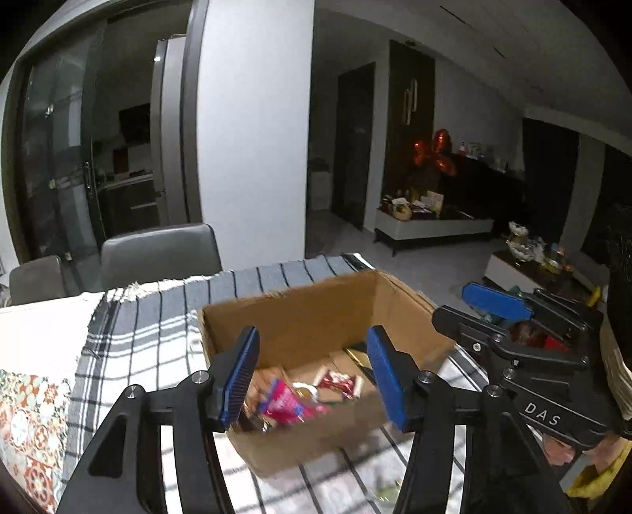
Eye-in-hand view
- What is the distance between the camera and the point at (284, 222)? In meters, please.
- Somewhere near 1.41 meters.
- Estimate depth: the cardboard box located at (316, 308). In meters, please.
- Around 0.30 meters.
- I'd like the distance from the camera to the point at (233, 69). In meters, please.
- 0.87 meters from the camera.
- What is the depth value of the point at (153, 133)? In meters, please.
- 1.06 meters.
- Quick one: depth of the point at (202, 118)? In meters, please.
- 0.95 meters from the camera.
